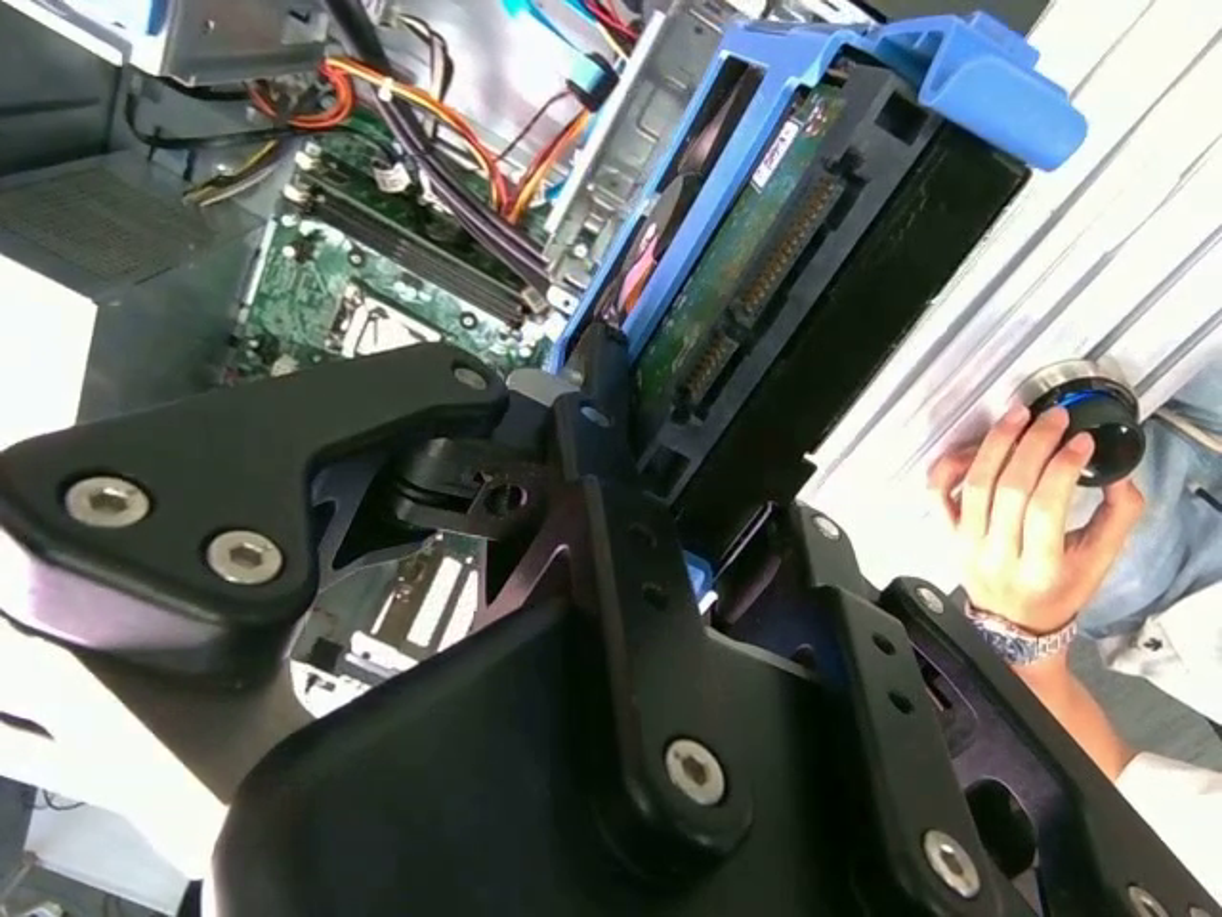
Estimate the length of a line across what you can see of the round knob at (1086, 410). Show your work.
Physical size: about 7.5 cm
Endpoints: (1054, 365), (1131, 472)
Size in pixels = sqrt((1131 - 1054)^2 + (472 - 365)^2) = 132 px
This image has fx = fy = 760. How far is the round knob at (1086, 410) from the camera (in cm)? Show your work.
Depth = focal length * physical size / size in pixels = 760 * 7.5 / 132 = 43.2 cm
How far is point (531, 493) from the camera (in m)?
0.115
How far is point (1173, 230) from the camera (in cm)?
41.2
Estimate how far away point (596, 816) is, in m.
0.064
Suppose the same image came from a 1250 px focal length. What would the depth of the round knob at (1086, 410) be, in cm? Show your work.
Depth = focal length * physical size / size in pixels = 1250 * 7.5 / 132 = 71.0 cm
